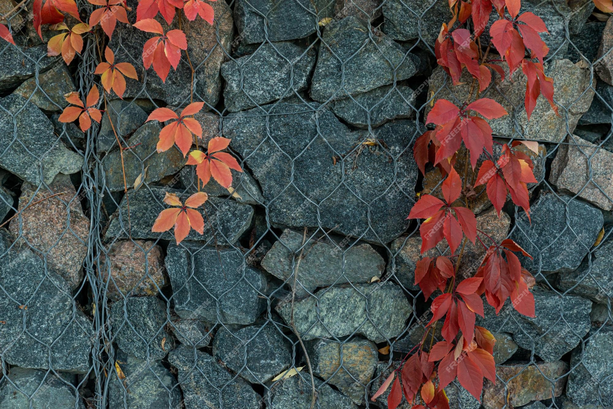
Width of the red leaf at pixel (470,376) please. [cm] Round it.
Answer: 3 cm
Give me the longest visible dimension of the red leaf cluster at pixel (443,216). [cm] Round it.
Answer: 16 cm
Does the red leaf cluster at pixel (443,216) have a width larger than 20 cm? Yes or no?
Answer: no
